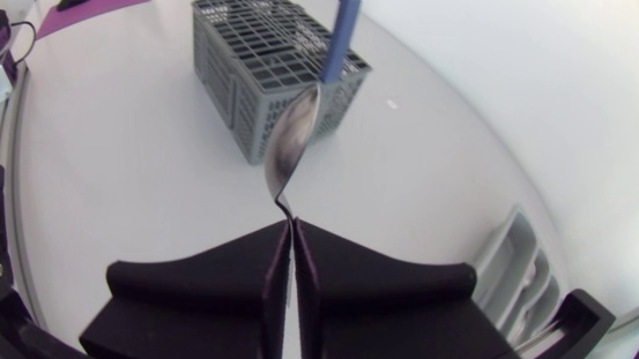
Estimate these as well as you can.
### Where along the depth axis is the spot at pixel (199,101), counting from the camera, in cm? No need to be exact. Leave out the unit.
33

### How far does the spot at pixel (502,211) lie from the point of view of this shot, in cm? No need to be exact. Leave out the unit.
41

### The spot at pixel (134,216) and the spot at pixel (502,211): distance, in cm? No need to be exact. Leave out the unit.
58

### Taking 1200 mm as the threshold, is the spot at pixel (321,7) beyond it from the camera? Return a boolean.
False

